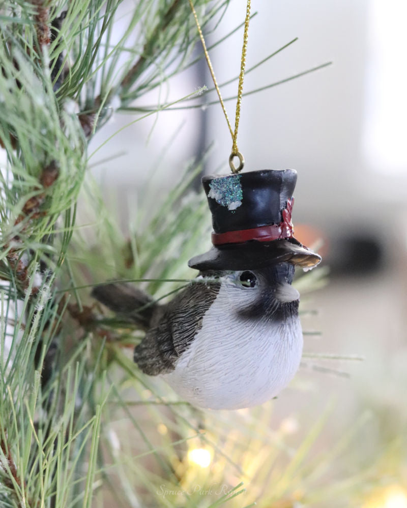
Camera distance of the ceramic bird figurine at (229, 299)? 9 in.
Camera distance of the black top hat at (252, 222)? 9 in.
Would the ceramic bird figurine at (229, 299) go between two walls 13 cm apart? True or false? True.
